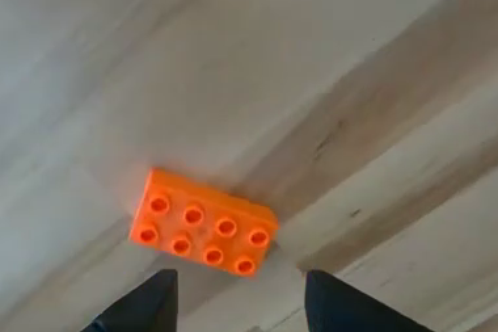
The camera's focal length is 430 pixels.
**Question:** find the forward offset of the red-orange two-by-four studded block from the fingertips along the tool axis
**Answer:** Approximately 0.080 m

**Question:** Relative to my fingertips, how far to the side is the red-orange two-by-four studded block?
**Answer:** 0.016 m to the left

